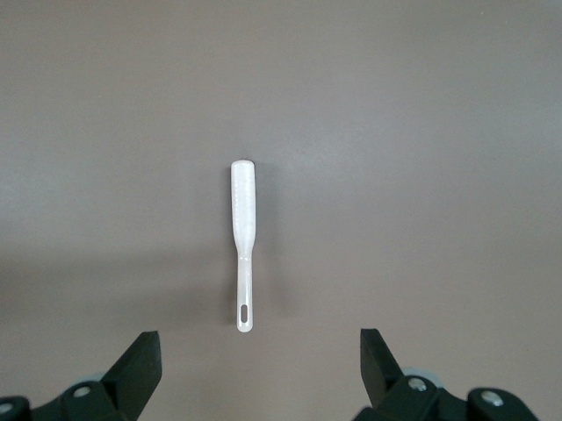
**What lateral offset do the fingertips have to make up to be aligned with the brush at x=243, y=230? Use a full sentence.**
The horizontal offset in the image from the tool tip to the brush at x=243, y=230 is 51 millimeters to the left.

**After going 1000 millimeters forward, am I still short of the brush at x=243, y=230? Reply YES or NO.**
NO

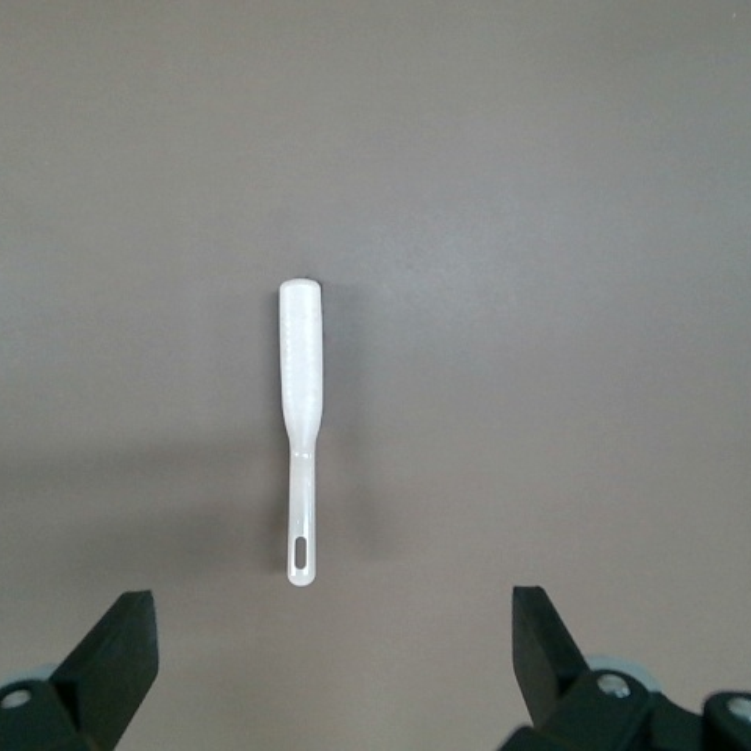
**What lateral offset do the fingertips have to make up to be aligned with the brush at x=301, y=393? Use a full sentence.**
The horizontal offset in the image from the tool tip to the brush at x=301, y=393 is 53 millimeters to the left.

**After going 200 millimeters forward, am I still short of the brush at x=301, y=393? Reply YES or NO.**
YES

